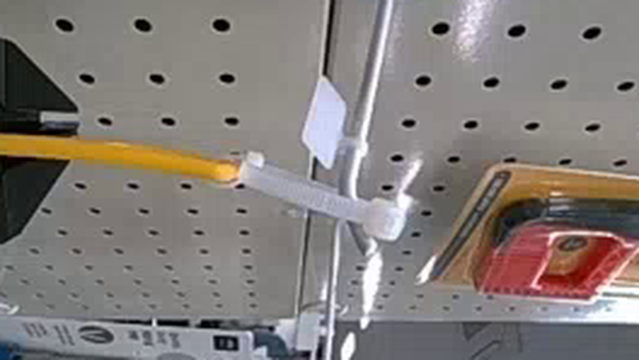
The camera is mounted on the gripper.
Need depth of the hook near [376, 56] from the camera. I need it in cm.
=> ~14.4 centimetres
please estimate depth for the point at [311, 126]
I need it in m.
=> ~0.118 metres
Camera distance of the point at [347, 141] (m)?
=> ~0.129 metres
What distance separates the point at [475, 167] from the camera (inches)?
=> ~11.1 inches
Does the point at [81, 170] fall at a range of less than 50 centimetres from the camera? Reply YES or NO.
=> YES
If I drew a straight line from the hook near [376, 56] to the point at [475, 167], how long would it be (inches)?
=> ~6.1 inches
